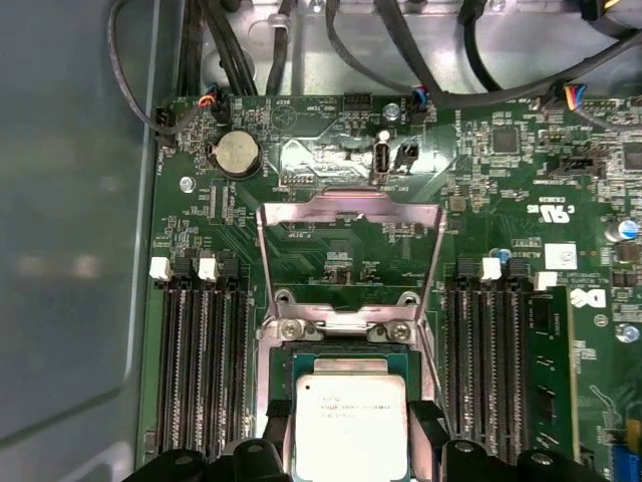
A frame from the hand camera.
Q: Tell me how far into the scene the cpu cover at (351, 201) sits, measured from the camera.
A: Around 125 millimeters.
Q: What's the range from the camera to the point at (176, 149)?
A: Around 188 millimeters.
Q: What depth does the camera see the point at (477, 142) at?
A: Around 182 millimeters.
Q: Not the pixel distance, the real one: how far is the cpu cover at (351, 201) from the point at (289, 239)?
A: Around 61 millimeters.
Q: Distance of the point at (289, 239) from the lens?
A: Around 180 millimeters.
Q: Taking 100 millimeters as the threshold, is the point at (353, 73) beyond it from the camera?
A: Yes.
Q: Where along the depth axis is the point at (564, 117), counting from the camera?
A: Around 182 millimeters.
Q: At what distance from the camera does the point at (174, 185) appear?
A: Around 185 millimeters.
